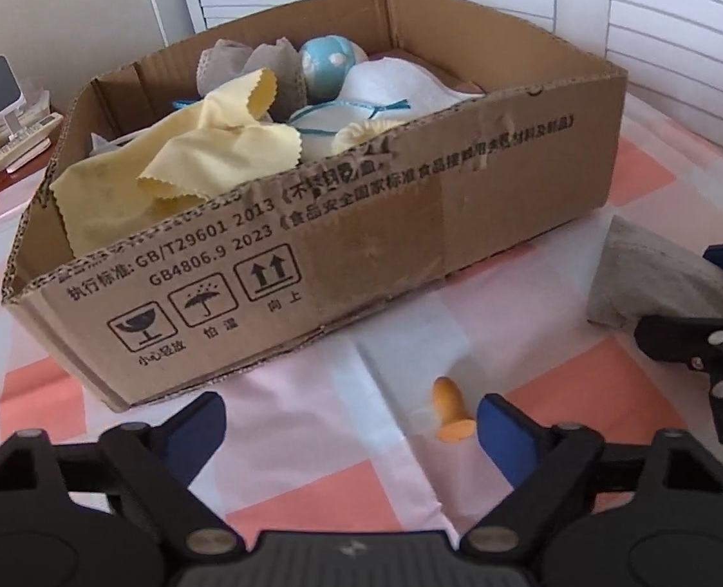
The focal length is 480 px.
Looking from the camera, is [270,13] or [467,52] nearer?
[467,52]

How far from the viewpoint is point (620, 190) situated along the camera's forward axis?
0.231m

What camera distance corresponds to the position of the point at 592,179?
0.197m

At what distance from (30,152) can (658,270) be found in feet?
2.268

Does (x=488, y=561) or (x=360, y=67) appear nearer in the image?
(x=488, y=561)

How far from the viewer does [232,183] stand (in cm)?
20.8

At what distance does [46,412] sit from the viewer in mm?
189

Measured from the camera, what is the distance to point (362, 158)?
0.145m

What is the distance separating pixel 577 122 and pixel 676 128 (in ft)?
0.573

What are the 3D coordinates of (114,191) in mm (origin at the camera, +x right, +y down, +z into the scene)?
(-119, -49, 207)

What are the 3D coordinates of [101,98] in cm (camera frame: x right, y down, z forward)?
(-19.4, -14.5, 29.9)

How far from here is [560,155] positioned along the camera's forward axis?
7.00 inches

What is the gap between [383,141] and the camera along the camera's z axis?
0.472 ft

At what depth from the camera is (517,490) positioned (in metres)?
0.070

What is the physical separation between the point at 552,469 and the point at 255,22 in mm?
354

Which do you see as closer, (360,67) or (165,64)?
(360,67)

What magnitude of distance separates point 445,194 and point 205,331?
100mm

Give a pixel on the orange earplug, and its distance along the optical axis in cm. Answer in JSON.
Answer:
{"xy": [452, 411], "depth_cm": 15.9}
